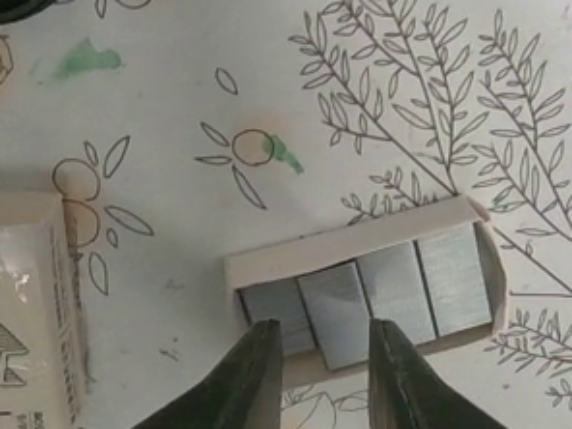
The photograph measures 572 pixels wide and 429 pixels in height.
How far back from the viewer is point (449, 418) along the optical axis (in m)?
0.09

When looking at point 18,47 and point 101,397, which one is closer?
point 18,47

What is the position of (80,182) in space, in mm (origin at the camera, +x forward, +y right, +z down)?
(158, -42, -6)

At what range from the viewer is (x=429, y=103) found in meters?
0.15

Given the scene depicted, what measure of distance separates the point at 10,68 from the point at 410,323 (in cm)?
10.1

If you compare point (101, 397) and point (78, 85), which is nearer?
point (78, 85)

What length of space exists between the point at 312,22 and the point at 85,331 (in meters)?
0.09

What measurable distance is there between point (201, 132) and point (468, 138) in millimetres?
55

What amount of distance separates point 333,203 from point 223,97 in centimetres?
3.3

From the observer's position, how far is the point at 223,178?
15.9 centimetres

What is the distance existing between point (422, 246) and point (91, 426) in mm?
91

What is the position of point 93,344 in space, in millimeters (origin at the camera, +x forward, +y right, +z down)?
(175, -44, 30)

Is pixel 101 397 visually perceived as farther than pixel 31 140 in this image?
Yes

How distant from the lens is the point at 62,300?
158 millimetres

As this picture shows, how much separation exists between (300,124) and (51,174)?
2.02 inches

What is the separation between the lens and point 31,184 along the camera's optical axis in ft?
0.52

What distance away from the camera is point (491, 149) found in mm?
160

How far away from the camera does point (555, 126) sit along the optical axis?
6.22 inches

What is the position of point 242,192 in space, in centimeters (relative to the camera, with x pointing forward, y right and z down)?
(16.1, -0.9, -0.5)

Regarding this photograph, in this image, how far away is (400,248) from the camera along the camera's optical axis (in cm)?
16.8

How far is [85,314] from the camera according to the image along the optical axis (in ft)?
0.56
